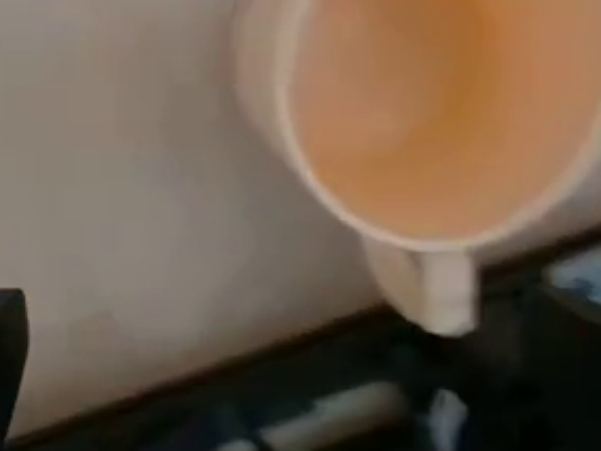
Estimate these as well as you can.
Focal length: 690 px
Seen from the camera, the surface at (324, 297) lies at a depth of 27.5 cm.
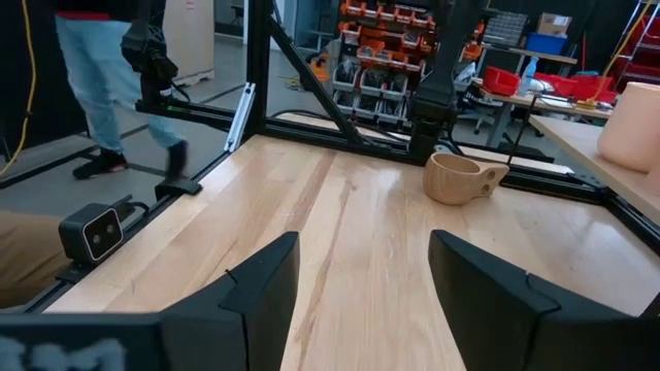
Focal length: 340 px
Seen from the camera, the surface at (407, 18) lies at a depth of 200.7 cm.
